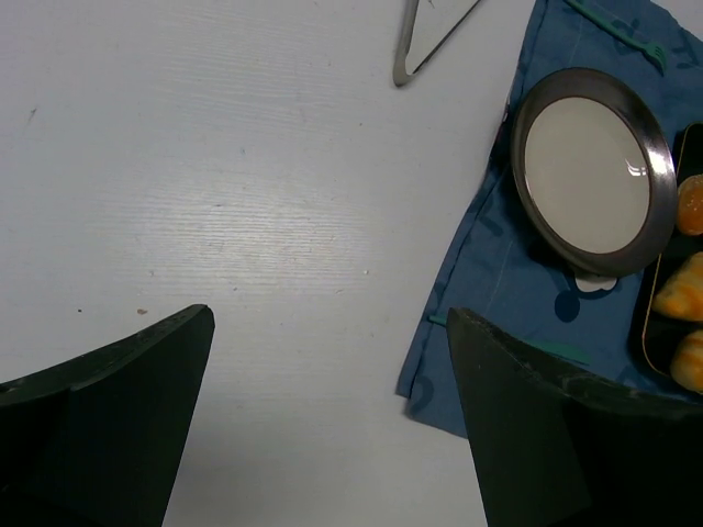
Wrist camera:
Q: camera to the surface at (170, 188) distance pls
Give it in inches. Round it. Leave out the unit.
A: 13
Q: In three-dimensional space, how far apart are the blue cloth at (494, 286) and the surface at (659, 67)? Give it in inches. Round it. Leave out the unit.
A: 15
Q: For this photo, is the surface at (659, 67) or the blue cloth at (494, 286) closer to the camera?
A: blue cloth at (494, 286)
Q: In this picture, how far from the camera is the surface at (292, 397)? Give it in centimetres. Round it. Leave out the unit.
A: 35
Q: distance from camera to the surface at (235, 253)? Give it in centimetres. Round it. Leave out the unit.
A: 35
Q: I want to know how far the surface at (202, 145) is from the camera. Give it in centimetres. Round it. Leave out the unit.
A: 35
